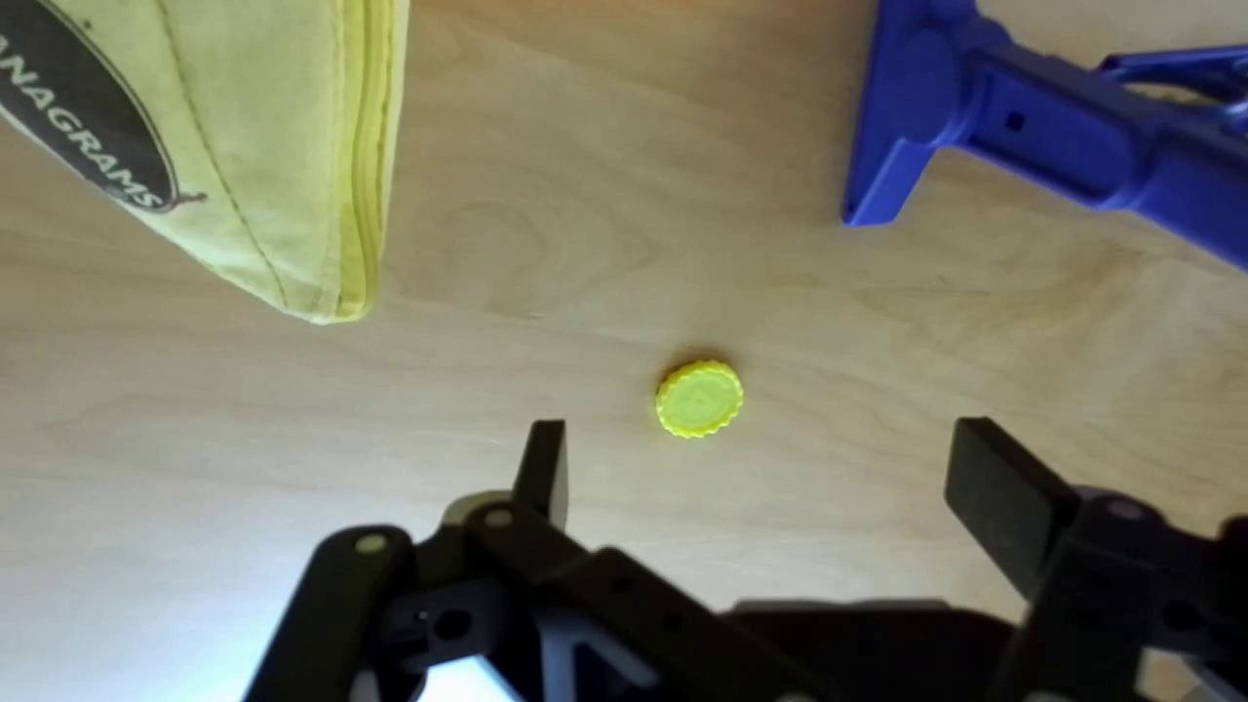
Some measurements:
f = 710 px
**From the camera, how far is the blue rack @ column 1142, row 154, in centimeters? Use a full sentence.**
The range from the camera to the blue rack @ column 1142, row 154 is 13.4 cm.

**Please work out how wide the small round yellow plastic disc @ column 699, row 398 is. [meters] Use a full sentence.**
The width of the small round yellow plastic disc @ column 699, row 398 is 0.032 m.

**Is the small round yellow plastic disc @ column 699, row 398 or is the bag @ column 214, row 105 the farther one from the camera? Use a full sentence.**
Of the small round yellow plastic disc @ column 699, row 398 and the bag @ column 214, row 105, the one sitting further away is the small round yellow plastic disc.

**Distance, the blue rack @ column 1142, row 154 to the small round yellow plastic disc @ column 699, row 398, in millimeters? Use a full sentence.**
As the crow flies, the blue rack @ column 1142, row 154 to the small round yellow plastic disc @ column 699, row 398 is 149 mm.

